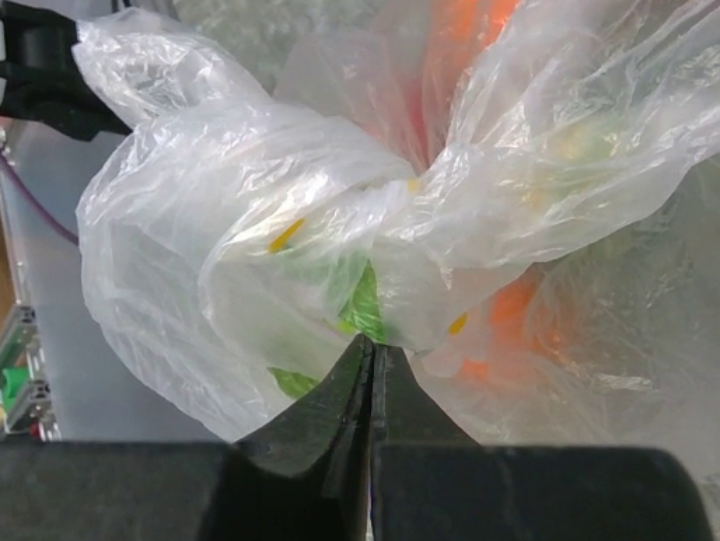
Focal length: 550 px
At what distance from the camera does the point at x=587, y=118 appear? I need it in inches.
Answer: 4.7 inches or so.
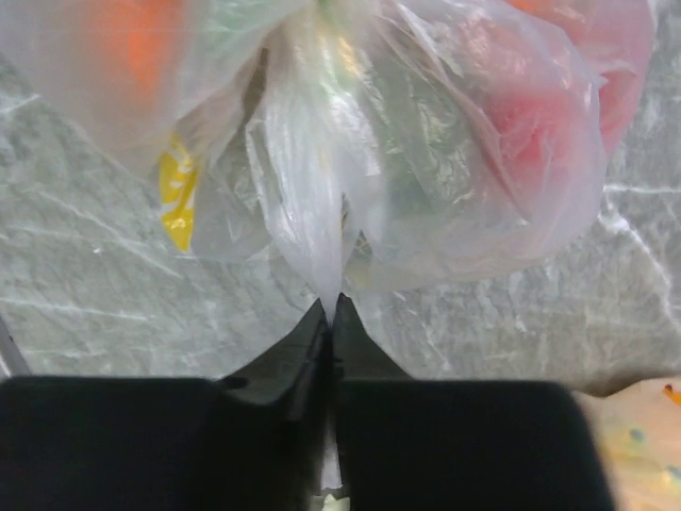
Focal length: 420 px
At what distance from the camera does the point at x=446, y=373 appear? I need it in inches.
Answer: 13.2 inches or so.
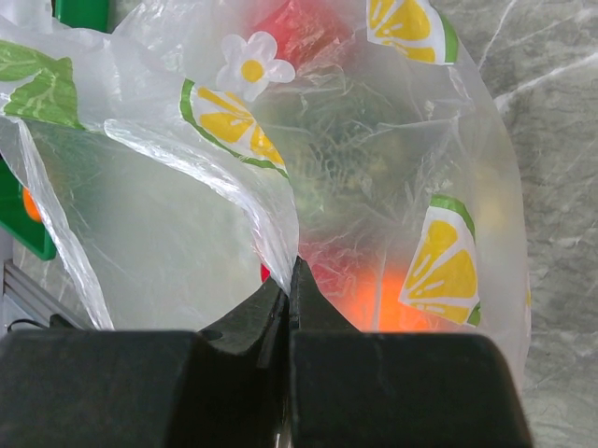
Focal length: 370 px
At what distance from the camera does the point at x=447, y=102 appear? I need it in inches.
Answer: 10.6 inches or so.
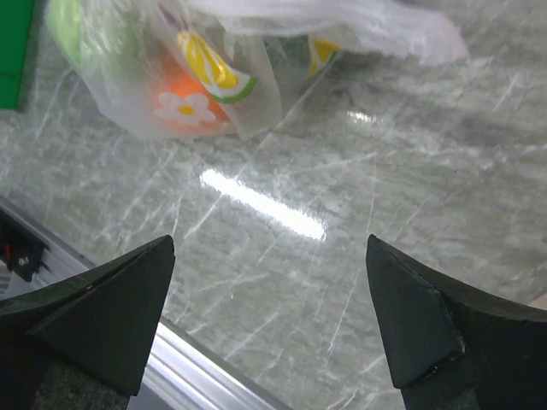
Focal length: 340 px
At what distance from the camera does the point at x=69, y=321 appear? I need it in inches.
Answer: 3.1 inches or so.
